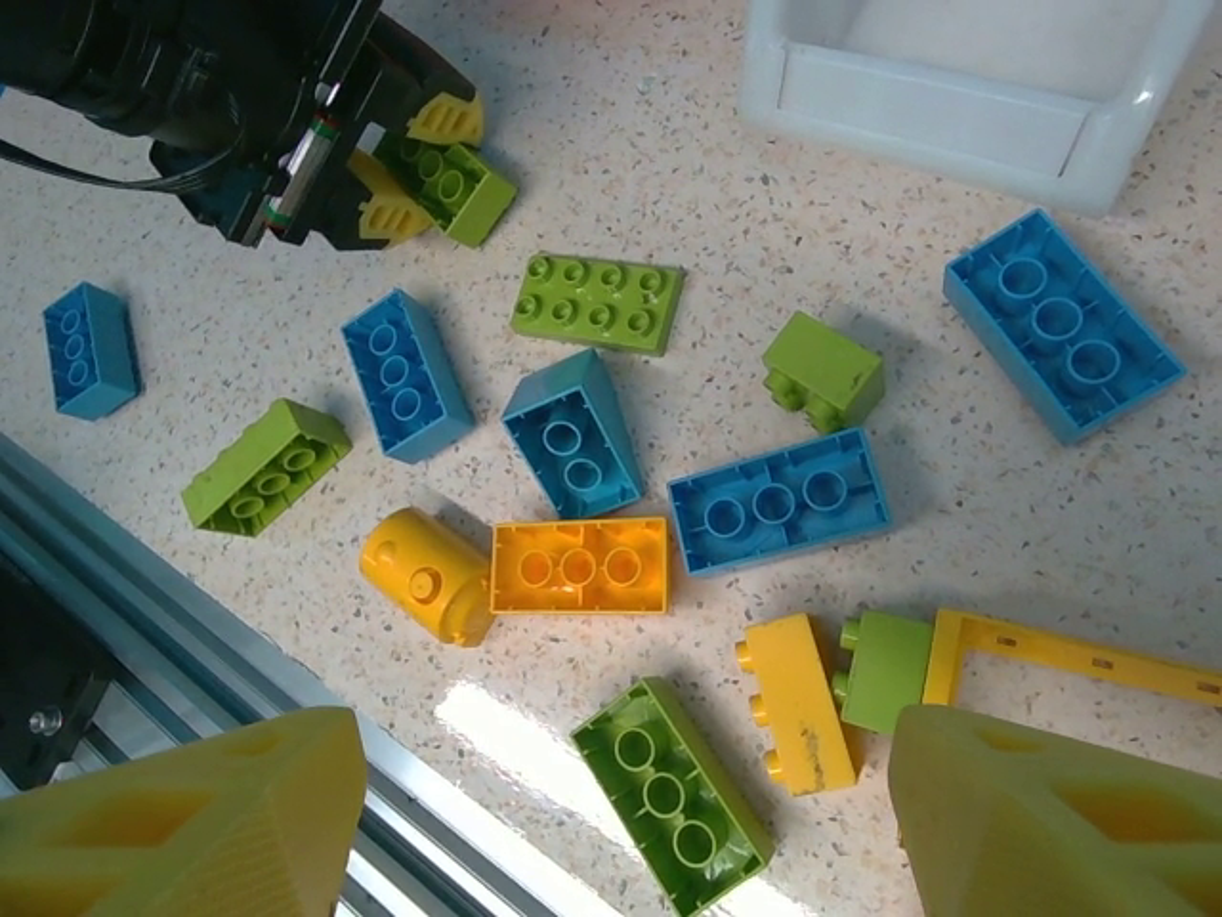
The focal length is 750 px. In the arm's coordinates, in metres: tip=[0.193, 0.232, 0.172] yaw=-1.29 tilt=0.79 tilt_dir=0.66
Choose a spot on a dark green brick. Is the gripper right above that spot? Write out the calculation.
Dark green brick: at (673, 799)
Going straight down, the gripper lands at: (784, 699)
Error right in the image ≈ -0.038 m
Error up in the image ≈ -0.030 m
Image right, in the arm's axes = (cos(yaw), sin(yaw)) = (cos(-1.29), sin(-1.29)) = (0.277, -0.961)
Image up, in the arm's axes = (-sin(yaw), cos(yaw)) = (0.961, 0.277)
Move = error right · image right + error up · image up = -0.038 · (0.277, -0.961) + (-0.030) · (0.961, 0.277) = (-0.039, 0.028) m
Target = tip + move = (0.193, 0.232) + (-0.039, 0.028) = (0.154, 0.260) m
Distance to move = √((-0.039)² + 0.028²) = 0.048 m
Lined up (within 0.02 m)? 0.048 ≥ 0.02, so no
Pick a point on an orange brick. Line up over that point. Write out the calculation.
Orange brick: at (579, 566)
Going straight down, the gripper lands at: (784, 699)
Error right in the image ≈ -0.068 m
Error up in the image ≈ 0.042 m
Image right, in the arm's axes = (cos(yaw), sin(yaw)) = (cos(-1.29), sin(-1.29)) = (0.277, -0.961)
Image up, in the arm's axes = (-sin(yaw), cos(yaw)) = (0.961, 0.277)
Move = error right · image right + error up · image up = -0.068 · (0.277, -0.961) + 0.042 · (0.961, 0.277) = (0.022, 0.077) m
Target = tip + move = (0.193, 0.232) + (0.022, 0.077) = (0.215, 0.309) m
Distance to move = √(0.022² + 0.077²) = 0.080 m
Lined up before the move (within 0.02 m)? 0.080 ≥ 0.02, so no
